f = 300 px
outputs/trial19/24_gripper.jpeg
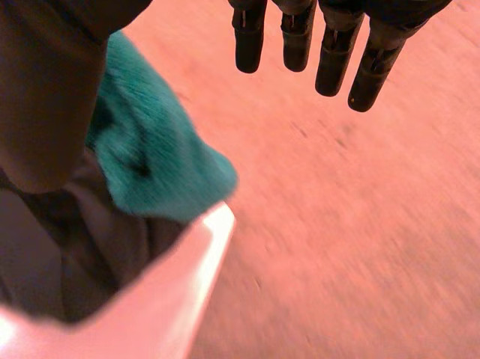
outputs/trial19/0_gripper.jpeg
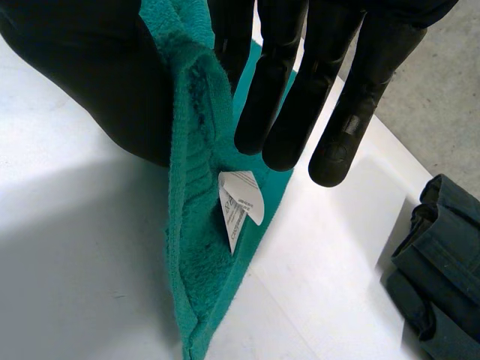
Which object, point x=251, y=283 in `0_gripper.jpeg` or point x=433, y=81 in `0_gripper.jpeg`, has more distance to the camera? point x=433, y=81 in `0_gripper.jpeg`
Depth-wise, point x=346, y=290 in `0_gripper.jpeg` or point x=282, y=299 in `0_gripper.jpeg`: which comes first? point x=282, y=299 in `0_gripper.jpeg`
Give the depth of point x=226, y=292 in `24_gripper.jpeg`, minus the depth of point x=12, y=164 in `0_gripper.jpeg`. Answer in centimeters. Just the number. 51.6
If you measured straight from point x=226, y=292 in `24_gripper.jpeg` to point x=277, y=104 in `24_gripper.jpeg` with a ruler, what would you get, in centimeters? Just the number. 41.5
